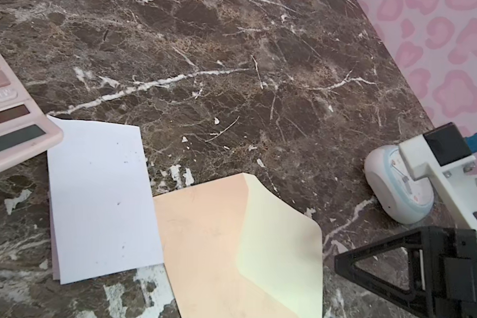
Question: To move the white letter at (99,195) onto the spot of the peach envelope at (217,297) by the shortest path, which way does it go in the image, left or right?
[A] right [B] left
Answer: A

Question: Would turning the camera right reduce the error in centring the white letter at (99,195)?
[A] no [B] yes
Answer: A

